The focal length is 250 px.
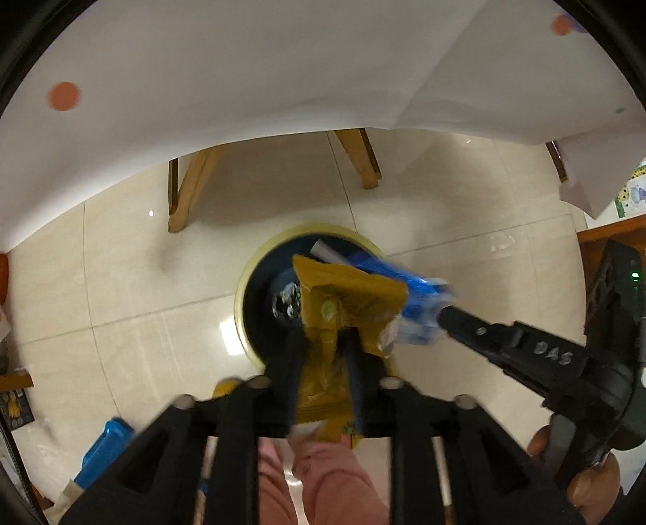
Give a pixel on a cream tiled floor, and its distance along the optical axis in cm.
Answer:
[129, 263], 49.7 cm

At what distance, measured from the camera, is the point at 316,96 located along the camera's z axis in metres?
0.09

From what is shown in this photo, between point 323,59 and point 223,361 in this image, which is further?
point 223,361

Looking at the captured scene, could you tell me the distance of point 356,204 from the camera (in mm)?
622

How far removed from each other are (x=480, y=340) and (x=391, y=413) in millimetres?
91

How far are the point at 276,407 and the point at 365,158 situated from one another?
0.47 metres

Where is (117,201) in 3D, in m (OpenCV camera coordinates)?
(-0.573, -0.201, 0.499)

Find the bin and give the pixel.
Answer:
[259,271]

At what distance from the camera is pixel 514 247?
738 mm

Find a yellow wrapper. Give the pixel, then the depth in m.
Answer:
[347, 299], 0.116 m

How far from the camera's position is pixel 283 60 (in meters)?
0.06

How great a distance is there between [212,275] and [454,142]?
90.2 cm

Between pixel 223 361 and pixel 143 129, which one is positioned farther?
pixel 223 361

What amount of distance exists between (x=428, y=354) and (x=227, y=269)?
56.3 cm

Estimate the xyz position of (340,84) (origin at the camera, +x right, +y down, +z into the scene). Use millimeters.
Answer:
(8, -78, 81)

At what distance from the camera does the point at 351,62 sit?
0.226 ft

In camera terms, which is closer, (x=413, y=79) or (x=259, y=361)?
(x=413, y=79)

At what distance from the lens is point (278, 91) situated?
0.08 meters

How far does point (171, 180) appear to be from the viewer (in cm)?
39.0

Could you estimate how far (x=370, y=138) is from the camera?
653 millimetres

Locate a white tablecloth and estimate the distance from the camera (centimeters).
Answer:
(242,81), 6.8 centimeters
